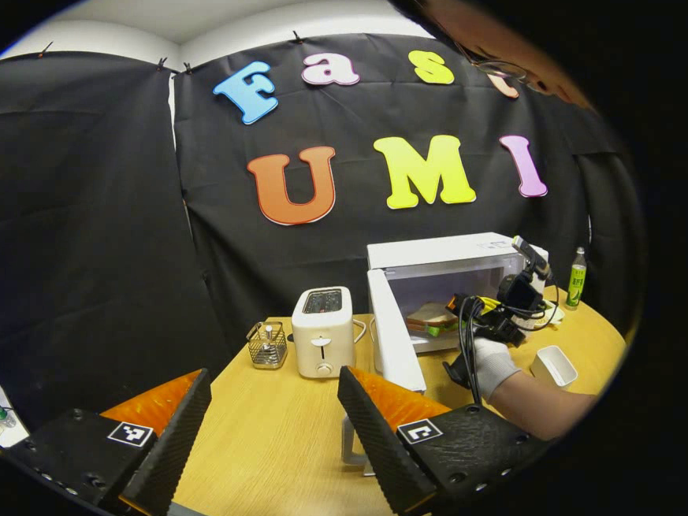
- Of the toaster at [321, 332] and the worktop at [266, 443], which has the smaller depth?
- Should be the worktop.
- What distance separates the microwave door at [396, 339] from the camera? Measure in centimetres.
- Estimated at 23.1 cm.
- Camera-to-pixel [226, 88] range? Measure in centimetres.
- I'd estimate 70.4 cm.
- Give me the direct distance from the worktop at [266, 443] to the toaster at [321, 332]. Measure in centimetres.
- Around 25.3 cm, point to point.
